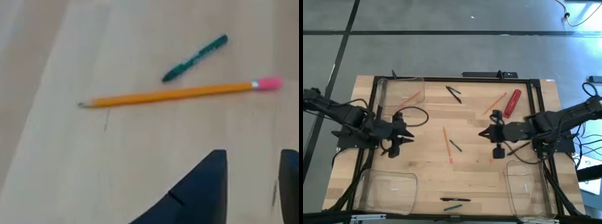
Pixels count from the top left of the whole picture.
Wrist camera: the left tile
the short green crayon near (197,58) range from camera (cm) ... 38.0
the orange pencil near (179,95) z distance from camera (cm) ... 36.1
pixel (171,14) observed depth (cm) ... 41.3
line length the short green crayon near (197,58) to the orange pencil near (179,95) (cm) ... 4.9
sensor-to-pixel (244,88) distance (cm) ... 35.7
